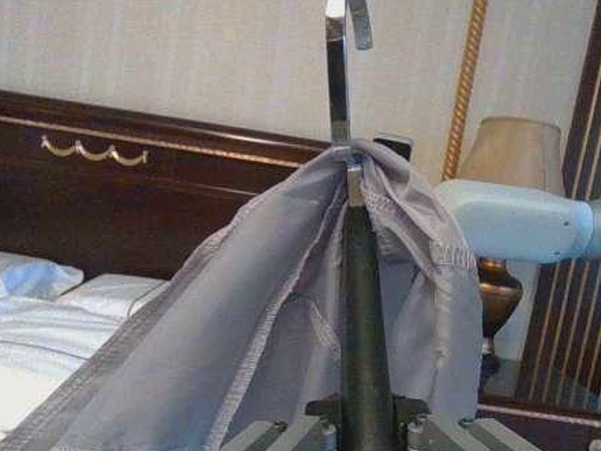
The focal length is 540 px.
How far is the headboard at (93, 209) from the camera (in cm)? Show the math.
True size ≈ 53.8 cm
Opposite edges: (84, 271), (110, 108)
Apparent size = √((110 - 84)² + (271 - 108)²) = 165 px
Distance = focal length · true size / apparent size = 540 · 53.8 / 165 = 176.1 cm
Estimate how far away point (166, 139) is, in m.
1.732
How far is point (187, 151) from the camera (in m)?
1.738
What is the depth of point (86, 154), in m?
1.731
